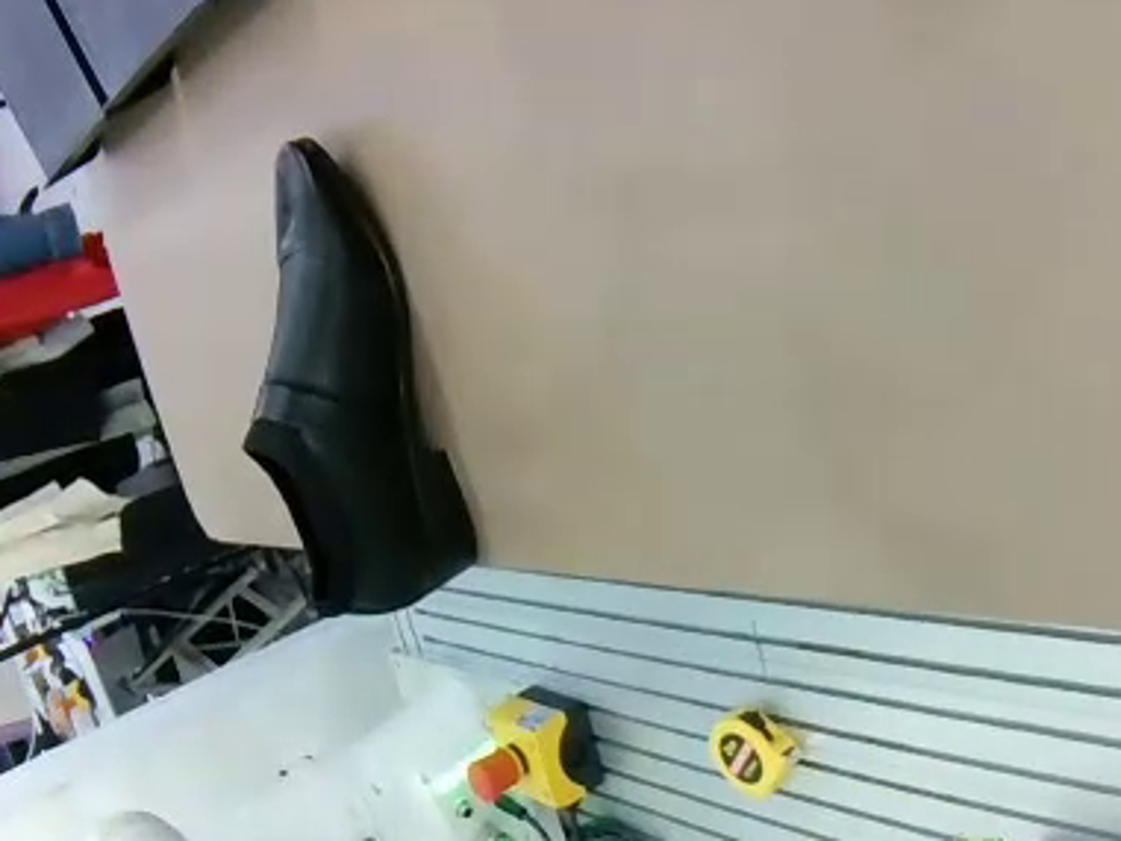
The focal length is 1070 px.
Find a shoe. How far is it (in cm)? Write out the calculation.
Position in the image: (336, 433)
Endpoints: (261, 399), (411, 357)
Size in pixels = sqrt((411 - 261)**2 + (399 - 357)**2) = 156 px
Physical size ~ 8.8 cm
Depth = focal length * physical size / size in pixels = 1070 * 8.8 / 156 = 60.4 cm
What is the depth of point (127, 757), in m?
1.786
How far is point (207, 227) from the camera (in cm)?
73.5
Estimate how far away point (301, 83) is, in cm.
57.1
